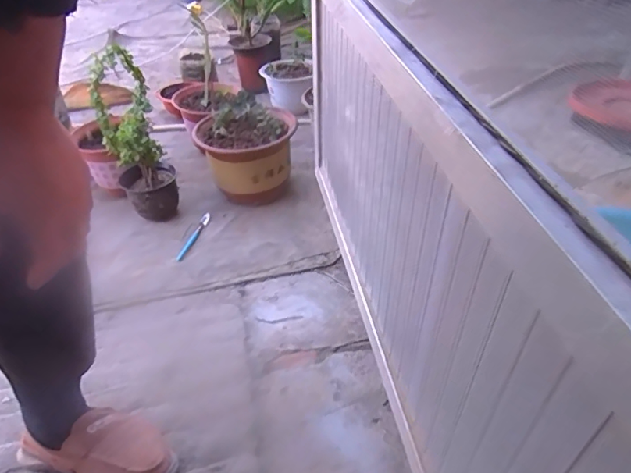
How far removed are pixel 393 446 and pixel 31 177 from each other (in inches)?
20.39

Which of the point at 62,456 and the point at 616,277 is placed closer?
the point at 616,277

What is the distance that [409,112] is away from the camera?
356 millimetres

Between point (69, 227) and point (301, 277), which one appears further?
point (301, 277)

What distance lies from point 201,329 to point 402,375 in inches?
22.09

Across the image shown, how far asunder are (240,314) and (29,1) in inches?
29.88

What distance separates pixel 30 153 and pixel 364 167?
1.091 ft

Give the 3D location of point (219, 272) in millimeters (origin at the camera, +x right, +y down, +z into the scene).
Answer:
(-249, 92, 1215)

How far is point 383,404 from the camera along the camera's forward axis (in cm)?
69.1

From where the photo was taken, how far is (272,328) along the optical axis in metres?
0.951

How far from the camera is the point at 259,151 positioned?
134.9 centimetres

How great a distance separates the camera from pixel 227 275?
1197mm

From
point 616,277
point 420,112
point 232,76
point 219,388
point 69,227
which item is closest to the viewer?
point 616,277

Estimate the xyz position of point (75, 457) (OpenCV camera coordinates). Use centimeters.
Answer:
(-30.4, 28.1, 59.7)

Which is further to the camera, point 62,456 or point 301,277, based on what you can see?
point 301,277

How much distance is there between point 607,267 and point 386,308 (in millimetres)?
364

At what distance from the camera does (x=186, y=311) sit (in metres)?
1.041

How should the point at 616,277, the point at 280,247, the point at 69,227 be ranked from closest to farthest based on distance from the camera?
the point at 616,277
the point at 69,227
the point at 280,247

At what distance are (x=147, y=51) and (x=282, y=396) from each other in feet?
7.271

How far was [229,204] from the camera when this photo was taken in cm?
143.2

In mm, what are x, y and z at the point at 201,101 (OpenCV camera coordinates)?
(-389, -461, 1602)

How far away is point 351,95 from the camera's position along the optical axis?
0.558 m

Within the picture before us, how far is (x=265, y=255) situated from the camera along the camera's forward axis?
1260mm
